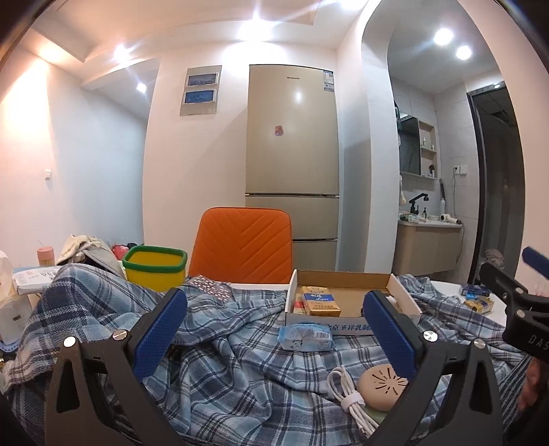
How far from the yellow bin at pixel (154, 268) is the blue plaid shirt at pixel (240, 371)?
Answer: I get 0.25 m.
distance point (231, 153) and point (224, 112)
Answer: 0.36 m or so.
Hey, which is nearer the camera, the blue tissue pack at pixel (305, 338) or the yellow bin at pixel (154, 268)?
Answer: The blue tissue pack sits closer.
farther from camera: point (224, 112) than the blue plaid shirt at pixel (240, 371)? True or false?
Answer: True.
